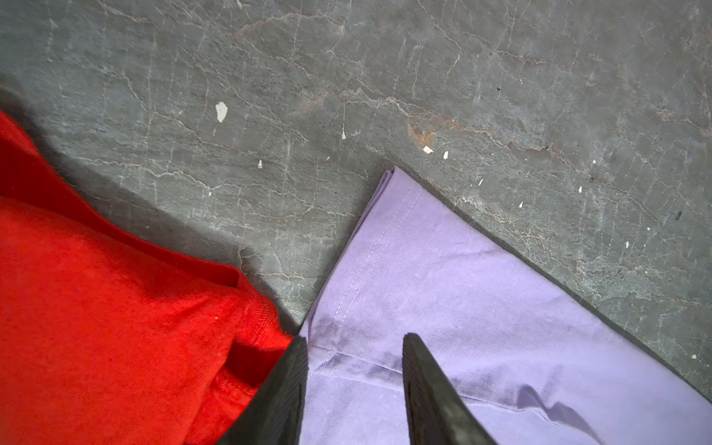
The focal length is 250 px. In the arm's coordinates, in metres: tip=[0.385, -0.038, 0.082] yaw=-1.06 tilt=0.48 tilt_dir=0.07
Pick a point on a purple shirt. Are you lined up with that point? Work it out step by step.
Purple shirt: pixel (552, 381)
Where the gripper would land: (332, 297)
Error right in the image ≈ 0.187 m
Error up in the image ≈ -0.086 m
Image right, in the arm's axes = (cos(yaw), sin(yaw)) = (cos(-1.06), sin(-1.06)) = (0.489, -0.872)
Image up, in the arm's axes = (-sin(yaw), cos(yaw)) = (0.872, 0.489)
Move = error right · image right + error up · image up = 0.187 · (0.489, -0.872) + (-0.086) · (0.872, 0.489) = (0.016, -0.205) m
Target = tip + move = (0.385, -0.038) + (0.016, -0.205) = (0.401, -0.243) m
Length of the move = √(0.016² + (-0.205)²) = 0.206 m
Lined up (within 0.02 m)? 0.206 ≥ 0.02, so no
